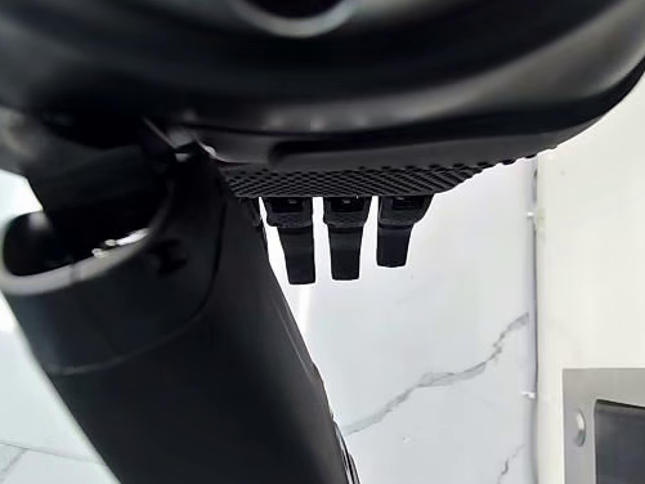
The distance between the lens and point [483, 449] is 0.463 m.
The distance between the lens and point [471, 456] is 0.465 m.
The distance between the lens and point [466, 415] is 0.474 m.
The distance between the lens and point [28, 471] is 0.433 m.
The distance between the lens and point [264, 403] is 0.069 m.
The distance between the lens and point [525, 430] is 0.456 m.
